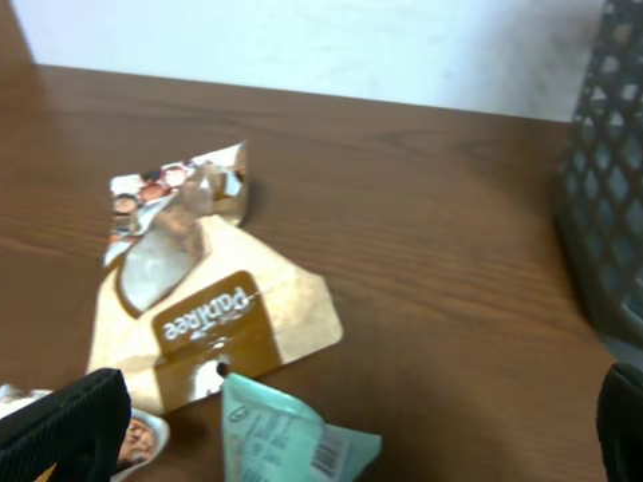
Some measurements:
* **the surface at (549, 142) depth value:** 19.6 inches
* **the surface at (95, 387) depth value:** 3.3 inches
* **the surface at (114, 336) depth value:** 11.1 inches
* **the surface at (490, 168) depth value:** 17.8 inches
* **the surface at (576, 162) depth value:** 13.1 inches
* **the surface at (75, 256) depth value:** 13.5 inches
